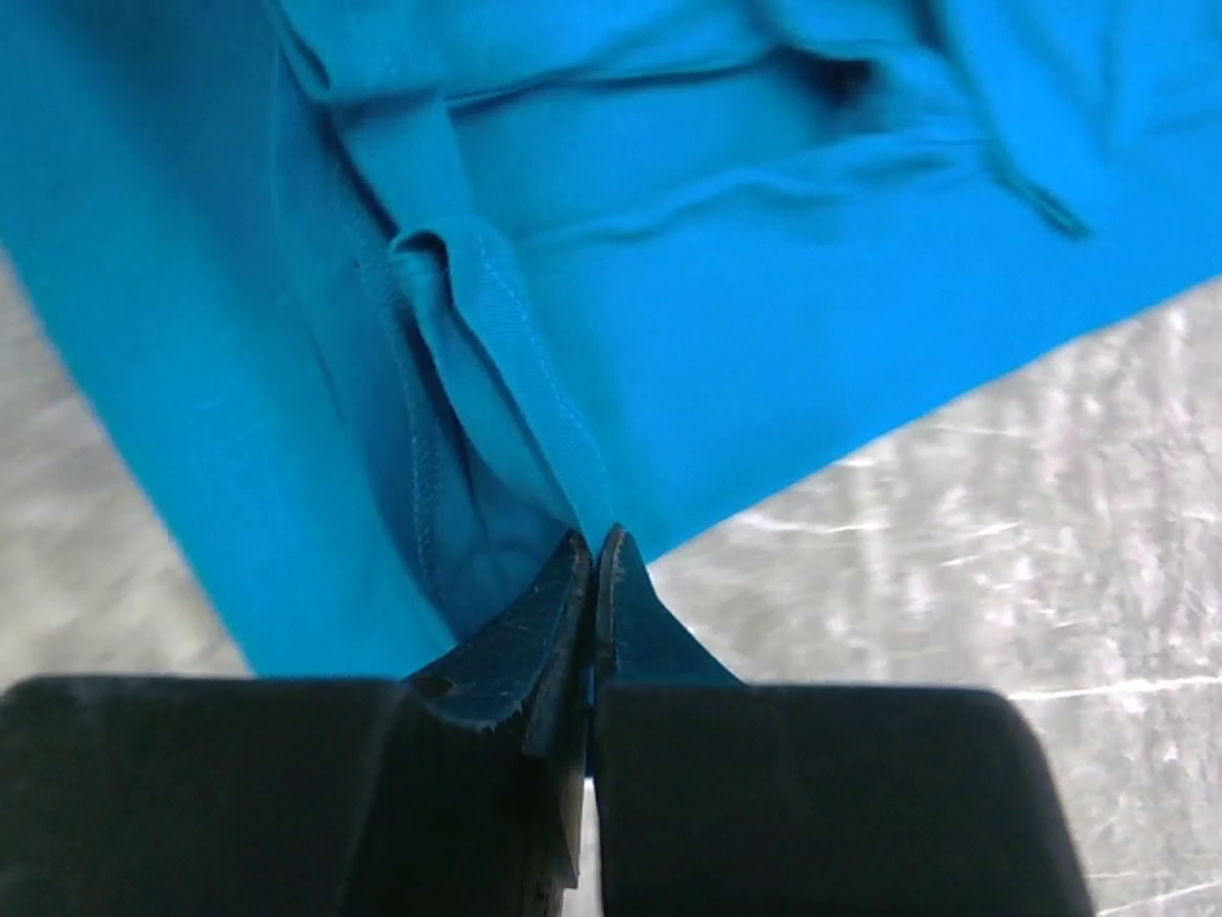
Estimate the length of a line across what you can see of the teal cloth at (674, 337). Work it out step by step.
Real size ≈ 31.8 cm
Endpoints: (52, 337), (1074, 337)
Size in the image = 1074 - 52 = 1022 px
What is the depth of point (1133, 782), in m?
0.34
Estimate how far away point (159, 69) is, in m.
0.17
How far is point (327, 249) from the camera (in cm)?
17.8
